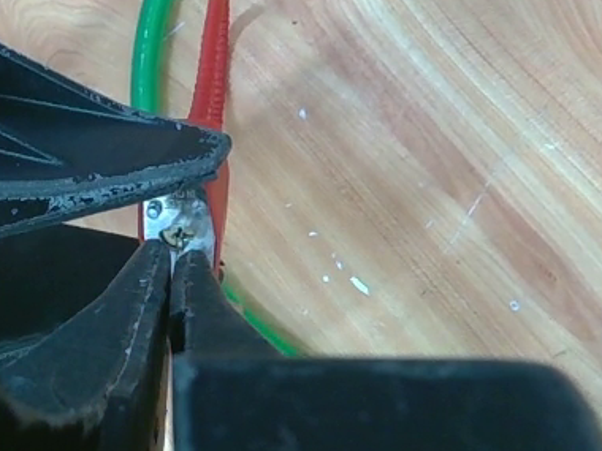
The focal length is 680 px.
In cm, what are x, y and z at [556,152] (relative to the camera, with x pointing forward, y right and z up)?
(24.6, 8.6, 2.6)

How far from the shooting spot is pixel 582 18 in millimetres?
241

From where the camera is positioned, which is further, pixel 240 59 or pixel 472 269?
pixel 240 59

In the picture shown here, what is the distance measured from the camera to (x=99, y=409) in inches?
2.45

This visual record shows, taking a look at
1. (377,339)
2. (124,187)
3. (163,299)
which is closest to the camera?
(163,299)

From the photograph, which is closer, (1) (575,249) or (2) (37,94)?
(2) (37,94)

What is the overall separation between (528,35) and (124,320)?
19.8 centimetres

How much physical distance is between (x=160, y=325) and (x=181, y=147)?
0.06m

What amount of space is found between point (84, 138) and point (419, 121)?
0.14 m

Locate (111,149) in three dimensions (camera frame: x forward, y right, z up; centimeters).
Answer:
(14.7, -4.2, 1.7)

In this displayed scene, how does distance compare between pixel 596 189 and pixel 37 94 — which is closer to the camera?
pixel 37 94

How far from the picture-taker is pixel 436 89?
256 millimetres

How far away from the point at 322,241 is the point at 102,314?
0.572ft

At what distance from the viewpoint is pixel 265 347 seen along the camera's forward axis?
9.1 cm

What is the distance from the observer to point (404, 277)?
0.864ft

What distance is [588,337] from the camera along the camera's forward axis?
247 millimetres

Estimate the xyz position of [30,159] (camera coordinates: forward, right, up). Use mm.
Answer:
(142, -59, 14)

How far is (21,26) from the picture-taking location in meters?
0.31

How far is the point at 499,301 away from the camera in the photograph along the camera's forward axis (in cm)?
25.5

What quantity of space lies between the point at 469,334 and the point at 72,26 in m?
0.21

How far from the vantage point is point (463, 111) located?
0.25 meters

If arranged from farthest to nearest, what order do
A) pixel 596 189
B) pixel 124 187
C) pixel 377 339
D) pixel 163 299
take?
pixel 377 339 → pixel 596 189 → pixel 124 187 → pixel 163 299
